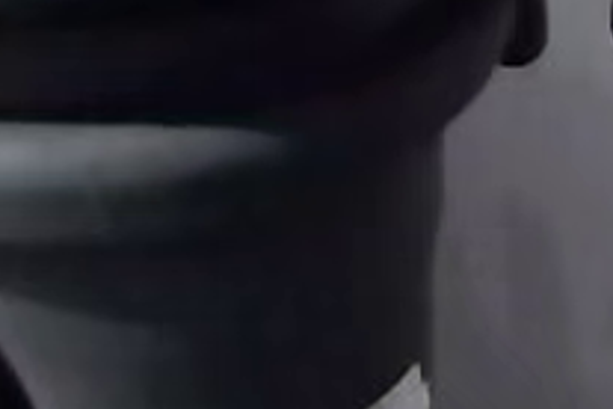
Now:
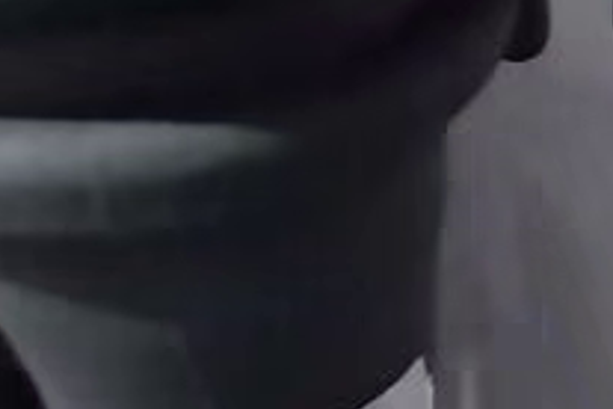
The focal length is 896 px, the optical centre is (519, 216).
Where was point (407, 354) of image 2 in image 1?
on the gripper
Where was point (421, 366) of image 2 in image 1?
on the gripper
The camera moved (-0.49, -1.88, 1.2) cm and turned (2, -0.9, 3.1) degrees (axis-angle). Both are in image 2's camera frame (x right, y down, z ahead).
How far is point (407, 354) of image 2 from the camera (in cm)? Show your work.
Same point in image 1: it moves with the camera, so can't triangulate
Depth by eye ≈ 6.4 cm
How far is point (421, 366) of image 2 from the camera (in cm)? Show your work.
Same point in image 1: it moves with the camera, so can't triangulate
Depth by eye ≈ 6.8 cm
